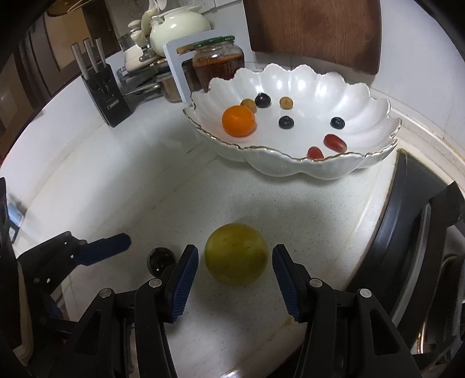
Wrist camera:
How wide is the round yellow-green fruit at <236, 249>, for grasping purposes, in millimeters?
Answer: 44 millimeters
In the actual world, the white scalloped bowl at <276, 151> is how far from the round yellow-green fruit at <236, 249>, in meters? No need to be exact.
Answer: 0.07 meters
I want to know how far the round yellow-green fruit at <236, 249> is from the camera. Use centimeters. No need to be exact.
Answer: 11 centimeters
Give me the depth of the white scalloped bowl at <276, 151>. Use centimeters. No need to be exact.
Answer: 12 centimeters
